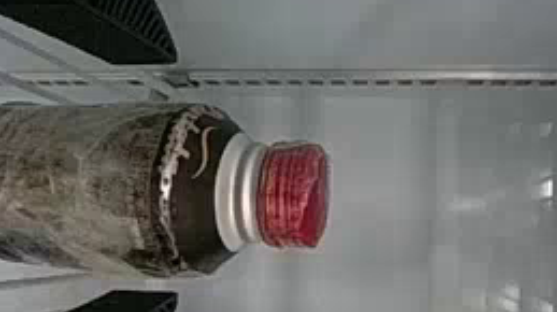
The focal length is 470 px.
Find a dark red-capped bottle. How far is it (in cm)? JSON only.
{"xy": [80, 186], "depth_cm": 14.9}
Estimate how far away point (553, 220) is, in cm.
29.5
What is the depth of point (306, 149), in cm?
16.5
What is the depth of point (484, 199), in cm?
30.3
